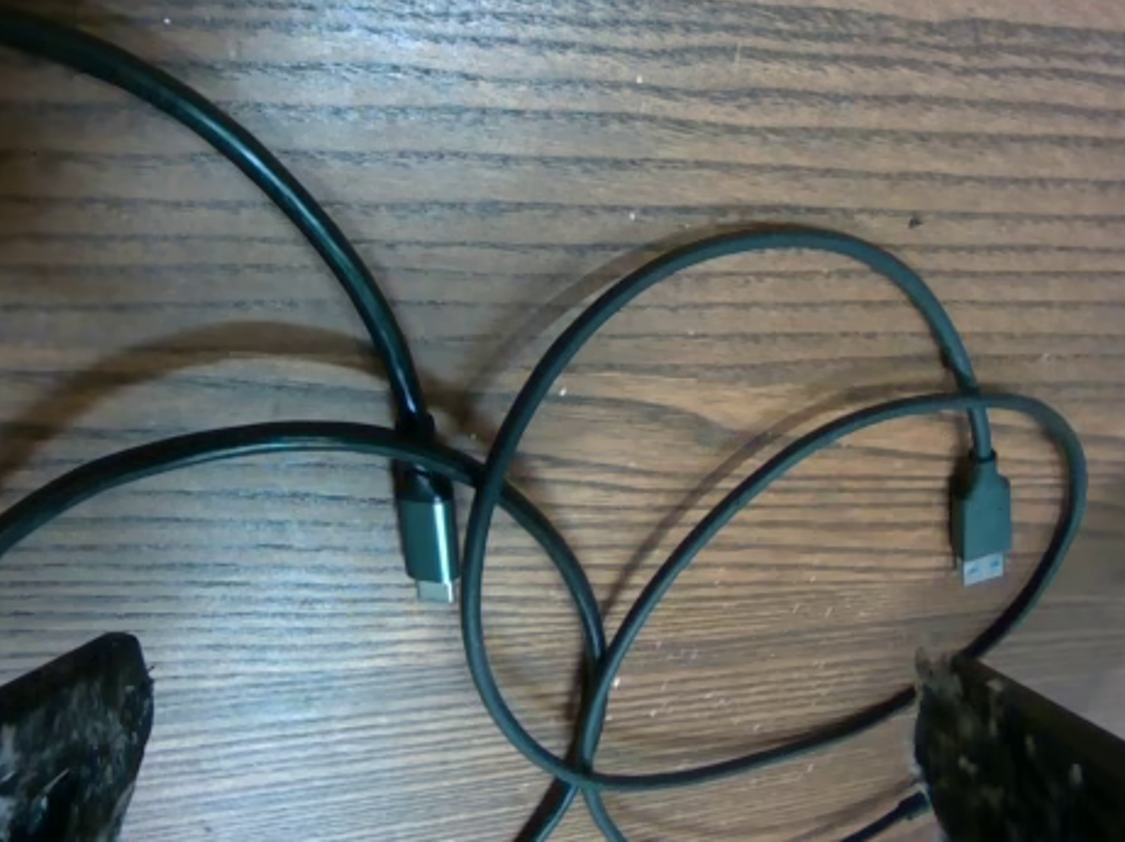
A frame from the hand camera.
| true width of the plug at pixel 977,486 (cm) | 1.7 |
